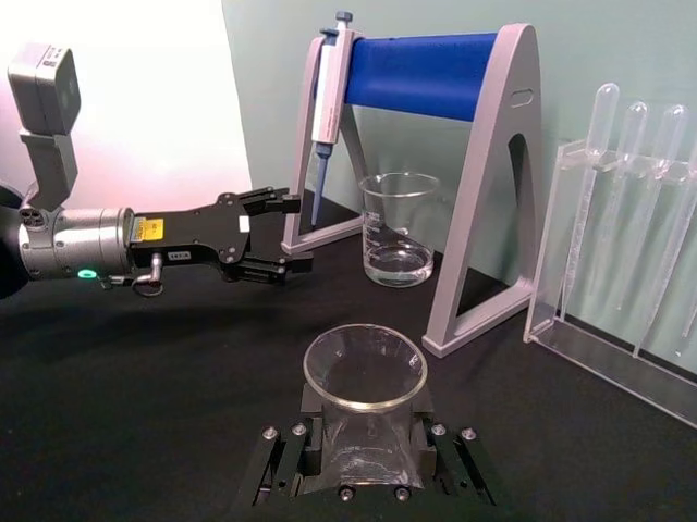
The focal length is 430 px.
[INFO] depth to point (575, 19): 35.5 centimeters.
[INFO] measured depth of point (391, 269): 50.2 centimeters.
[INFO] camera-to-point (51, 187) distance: 29.2 centimeters.
